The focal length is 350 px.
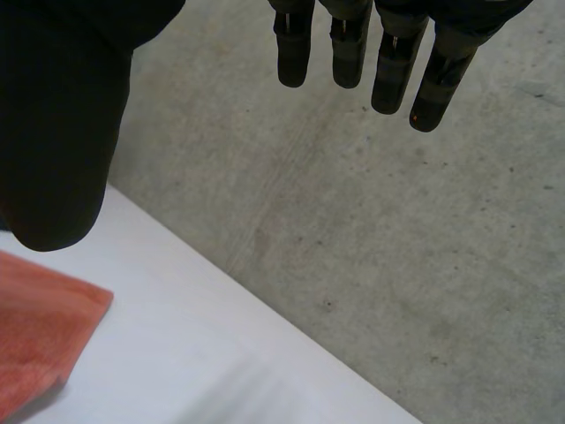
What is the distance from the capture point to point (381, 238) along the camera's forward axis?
2.074 ft

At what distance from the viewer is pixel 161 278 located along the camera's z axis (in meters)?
0.582

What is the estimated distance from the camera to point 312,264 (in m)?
0.677

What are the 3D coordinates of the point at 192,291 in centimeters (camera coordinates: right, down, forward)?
(-14.9, 14.2, 59.4)

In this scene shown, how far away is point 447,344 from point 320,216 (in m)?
0.312

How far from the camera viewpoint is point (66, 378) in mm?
330

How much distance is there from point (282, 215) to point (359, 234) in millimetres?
157

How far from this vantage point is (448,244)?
59.4cm

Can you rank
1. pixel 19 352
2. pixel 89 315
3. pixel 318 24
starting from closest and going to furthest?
pixel 19 352 < pixel 89 315 < pixel 318 24

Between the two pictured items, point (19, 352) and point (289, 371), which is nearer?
point (19, 352)

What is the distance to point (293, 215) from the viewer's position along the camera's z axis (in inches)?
27.22

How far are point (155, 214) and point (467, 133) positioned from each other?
660 mm

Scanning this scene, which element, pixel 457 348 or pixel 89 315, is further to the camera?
pixel 457 348

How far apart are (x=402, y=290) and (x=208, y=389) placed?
374 mm

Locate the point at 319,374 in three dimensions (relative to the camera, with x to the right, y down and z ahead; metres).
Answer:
(0.065, 0.273, 0.570)

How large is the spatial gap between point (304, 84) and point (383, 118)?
0.171m

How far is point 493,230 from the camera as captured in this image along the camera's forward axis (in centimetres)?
57.0

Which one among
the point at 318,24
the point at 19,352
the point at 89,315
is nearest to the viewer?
the point at 19,352

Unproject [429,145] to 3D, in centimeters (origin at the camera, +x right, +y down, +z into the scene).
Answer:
(26.2, -11.1, 60.5)

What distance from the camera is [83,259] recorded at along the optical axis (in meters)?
0.513

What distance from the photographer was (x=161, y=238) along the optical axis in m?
0.727

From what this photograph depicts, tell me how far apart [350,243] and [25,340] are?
1.638 feet
